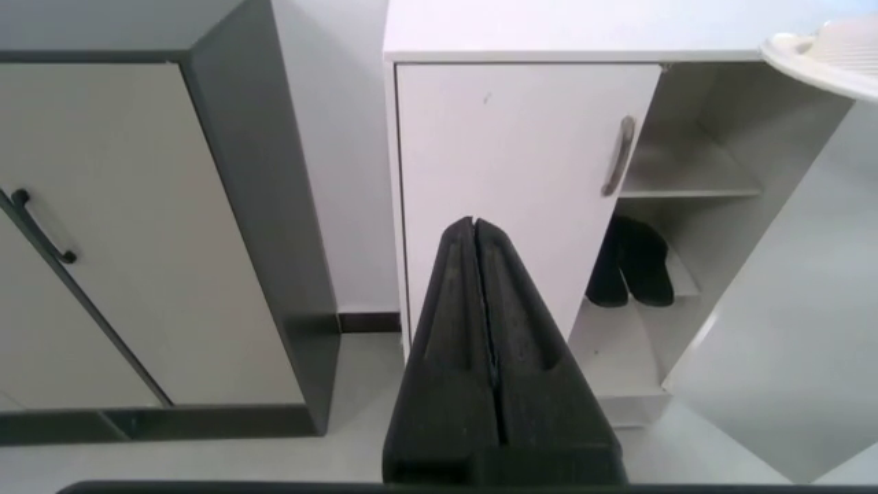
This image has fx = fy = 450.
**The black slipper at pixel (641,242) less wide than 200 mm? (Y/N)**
Y.

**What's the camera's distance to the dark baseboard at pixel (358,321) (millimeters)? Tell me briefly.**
1115 mm from the camera.

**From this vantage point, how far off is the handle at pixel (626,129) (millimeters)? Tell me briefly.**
About 452 mm.

